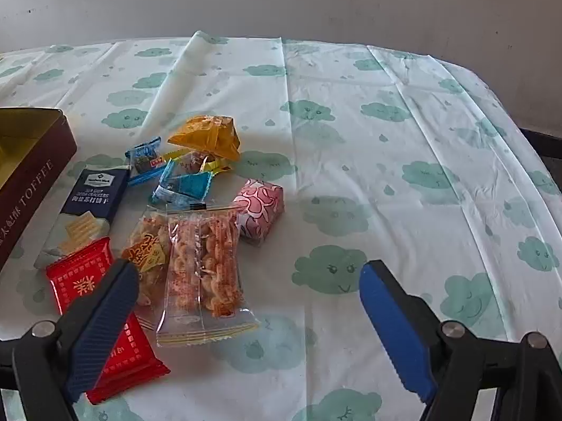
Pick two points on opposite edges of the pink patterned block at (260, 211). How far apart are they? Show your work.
Physical size ≈ 3.7 cm
Opposite edges: (236, 196), (275, 221)
Apparent size = sqrt((275 - 236)^2 + (221 - 196)^2) = 46 px
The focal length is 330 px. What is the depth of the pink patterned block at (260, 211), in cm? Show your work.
Distance from the camera = focal length * physical size / apparent size = 330 * 3.7 / 46 = 26.5 cm
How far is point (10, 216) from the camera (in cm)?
23.7
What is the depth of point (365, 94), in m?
0.431
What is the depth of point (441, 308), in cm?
20.4
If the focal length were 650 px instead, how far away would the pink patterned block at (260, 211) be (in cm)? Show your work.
Distance from the camera = focal length * physical size / apparent size = 650 * 3.7 / 46 = 52.3 cm
